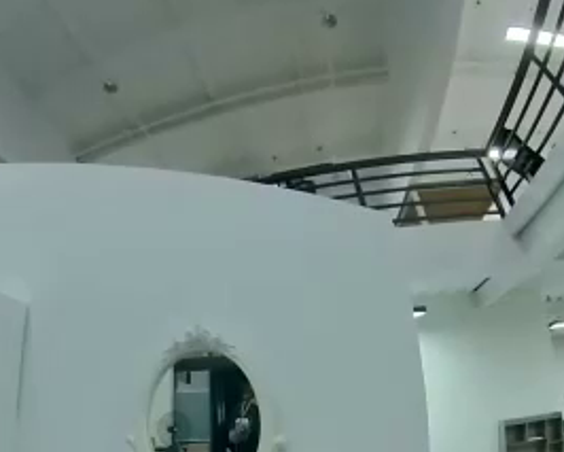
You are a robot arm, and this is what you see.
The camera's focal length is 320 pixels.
I'm trying to tell which is farther from the camera, point (223, 423) or point (323, 211).
=> point (323, 211)
So which is further, point (210, 196) or point (90, 141)?
=> point (90, 141)
what is distance of point (58, 194) to the camera
Answer in metres.
=> 1.78
What distance separates point (151, 83) from the camera, in metres?
=> 4.89
Taking depth into account, what's the distance between point (58, 194) and point (90, 141), in metres?
=> 4.33
Give me the direct distance from point (223, 423) to point (151, 83). Answer in metres.
=> 5.19
camera to point (45, 177) distance pls
Answer in metres.
=> 1.90
how far point (45, 177) from point (210, 196)
Answer in metres.
=> 1.30
